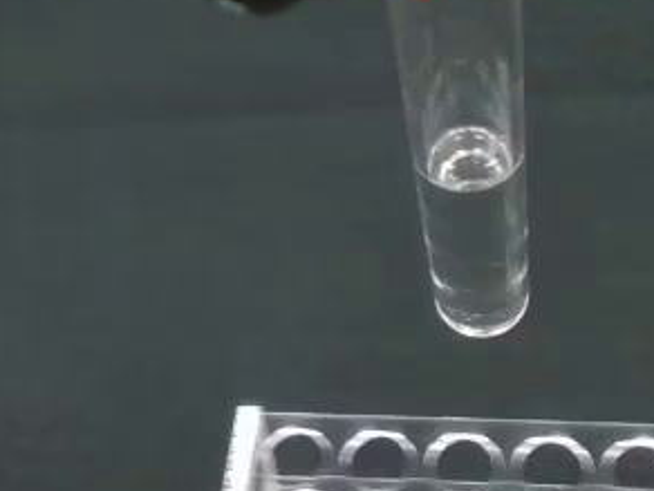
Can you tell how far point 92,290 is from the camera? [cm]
53.3 cm.
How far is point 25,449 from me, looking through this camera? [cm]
48.5 cm.
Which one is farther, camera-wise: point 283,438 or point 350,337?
Point 350,337.
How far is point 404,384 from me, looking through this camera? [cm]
48.9 cm.
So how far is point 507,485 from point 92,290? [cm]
18.2 cm.
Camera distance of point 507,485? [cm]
44.8 cm.
